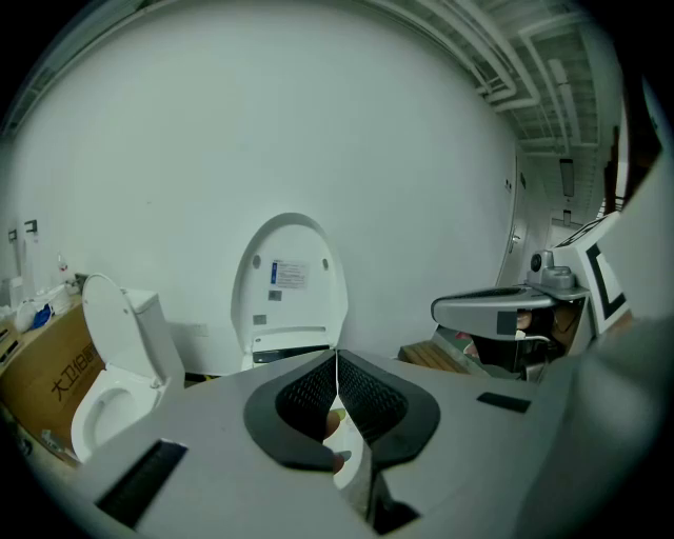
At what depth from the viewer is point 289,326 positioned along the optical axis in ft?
1.984

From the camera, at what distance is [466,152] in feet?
2.557

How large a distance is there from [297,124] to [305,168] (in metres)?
0.208

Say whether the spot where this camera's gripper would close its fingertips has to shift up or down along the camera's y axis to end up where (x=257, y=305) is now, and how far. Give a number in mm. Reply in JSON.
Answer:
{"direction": "down", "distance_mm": 80}

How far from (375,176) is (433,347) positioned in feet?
4.242

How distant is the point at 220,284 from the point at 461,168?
1.580 metres

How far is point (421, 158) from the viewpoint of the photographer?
0.713m

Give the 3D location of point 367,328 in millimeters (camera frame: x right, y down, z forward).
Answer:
(191, 357, 923)

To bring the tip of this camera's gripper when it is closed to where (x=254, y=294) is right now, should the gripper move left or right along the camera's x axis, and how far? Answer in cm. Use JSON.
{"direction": "left", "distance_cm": 30.8}

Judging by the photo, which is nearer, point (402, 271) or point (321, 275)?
point (321, 275)

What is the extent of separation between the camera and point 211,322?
641 mm

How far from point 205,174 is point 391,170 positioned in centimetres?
83.4

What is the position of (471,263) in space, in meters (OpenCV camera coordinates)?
(1.129, -0.055, 1.088)

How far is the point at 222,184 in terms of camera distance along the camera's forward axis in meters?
0.510

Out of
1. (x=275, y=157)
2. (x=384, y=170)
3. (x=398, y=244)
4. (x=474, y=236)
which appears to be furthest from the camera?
(x=474, y=236)

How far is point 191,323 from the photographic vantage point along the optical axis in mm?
609

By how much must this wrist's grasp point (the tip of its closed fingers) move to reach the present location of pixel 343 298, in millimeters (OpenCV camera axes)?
(25, 59, 513)

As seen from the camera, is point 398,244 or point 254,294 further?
point 398,244

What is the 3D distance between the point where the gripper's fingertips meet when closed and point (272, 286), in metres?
0.524

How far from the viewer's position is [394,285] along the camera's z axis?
2.904 feet

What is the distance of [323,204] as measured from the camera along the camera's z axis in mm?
655

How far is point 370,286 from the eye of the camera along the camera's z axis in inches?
32.94

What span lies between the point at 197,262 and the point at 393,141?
1081 millimetres

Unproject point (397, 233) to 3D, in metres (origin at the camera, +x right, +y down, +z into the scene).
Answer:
(0.327, -0.197, 0.795)

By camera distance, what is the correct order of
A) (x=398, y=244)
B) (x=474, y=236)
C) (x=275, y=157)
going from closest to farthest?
(x=275, y=157) → (x=398, y=244) → (x=474, y=236)

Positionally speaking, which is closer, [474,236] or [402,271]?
[402,271]

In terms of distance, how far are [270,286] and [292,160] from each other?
1.704 ft
